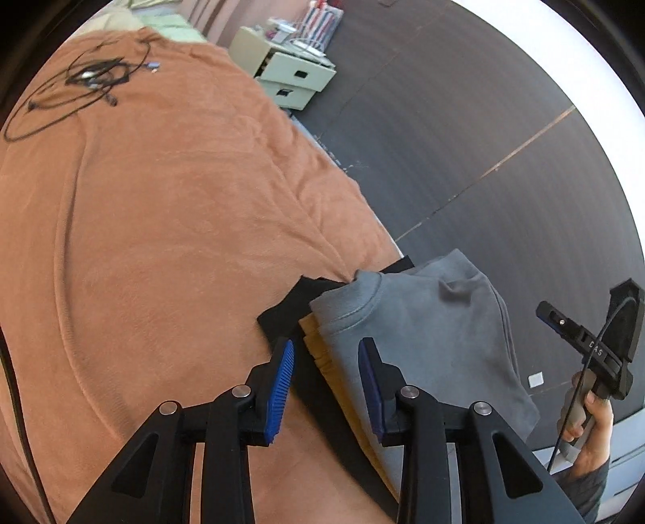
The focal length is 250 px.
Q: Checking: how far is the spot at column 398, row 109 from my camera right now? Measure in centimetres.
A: 89.8
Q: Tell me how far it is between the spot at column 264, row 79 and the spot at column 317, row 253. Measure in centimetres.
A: 100.0
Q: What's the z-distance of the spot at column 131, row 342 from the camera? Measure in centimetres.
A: 13.2
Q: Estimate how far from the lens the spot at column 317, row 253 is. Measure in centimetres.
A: 26.2
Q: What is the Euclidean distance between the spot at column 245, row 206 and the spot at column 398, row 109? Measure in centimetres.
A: 103.7
